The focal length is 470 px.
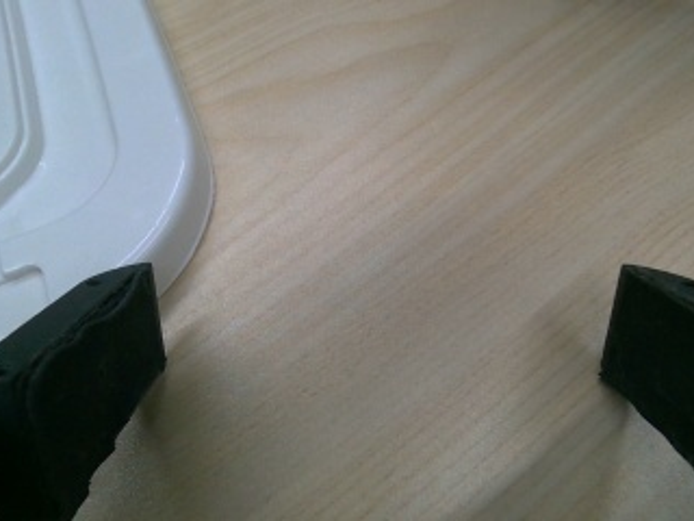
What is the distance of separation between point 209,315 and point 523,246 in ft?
0.243

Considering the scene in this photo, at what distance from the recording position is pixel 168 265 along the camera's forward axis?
0.332 ft

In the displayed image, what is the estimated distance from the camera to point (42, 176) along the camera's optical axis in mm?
110

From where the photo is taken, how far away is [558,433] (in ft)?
0.307

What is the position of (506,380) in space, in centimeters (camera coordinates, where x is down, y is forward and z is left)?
(2.5, 9.8, -3.3)

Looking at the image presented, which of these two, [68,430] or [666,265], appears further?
[666,265]

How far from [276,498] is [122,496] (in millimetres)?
29

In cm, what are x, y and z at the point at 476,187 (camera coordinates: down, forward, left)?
(-1.8, 11.9, -3.2)

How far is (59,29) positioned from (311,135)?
0.080m

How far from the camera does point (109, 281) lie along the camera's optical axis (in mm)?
76

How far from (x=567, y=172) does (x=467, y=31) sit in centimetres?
5.6

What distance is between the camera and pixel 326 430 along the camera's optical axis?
9.3 centimetres

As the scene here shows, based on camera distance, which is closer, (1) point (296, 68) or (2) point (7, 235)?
(2) point (7, 235)

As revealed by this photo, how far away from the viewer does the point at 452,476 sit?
3.53 inches

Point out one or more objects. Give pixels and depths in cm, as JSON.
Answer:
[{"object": "white lid", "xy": [1, 163], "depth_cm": 10.8}]

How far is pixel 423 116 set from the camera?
12.9cm

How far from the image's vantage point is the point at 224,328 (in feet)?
0.334

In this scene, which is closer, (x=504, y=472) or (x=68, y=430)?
(x=68, y=430)
